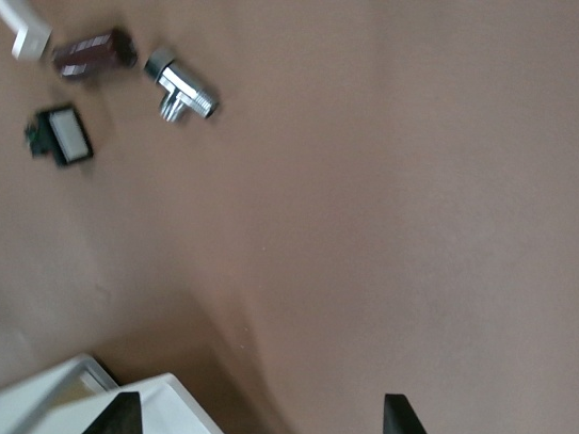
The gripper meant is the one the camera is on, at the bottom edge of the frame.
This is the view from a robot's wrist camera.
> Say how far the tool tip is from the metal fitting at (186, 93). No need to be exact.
Around 25 centimetres, I'd say.
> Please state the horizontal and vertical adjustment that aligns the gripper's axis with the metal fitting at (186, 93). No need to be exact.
You'd move 7 centimetres left and 18 centimetres up.
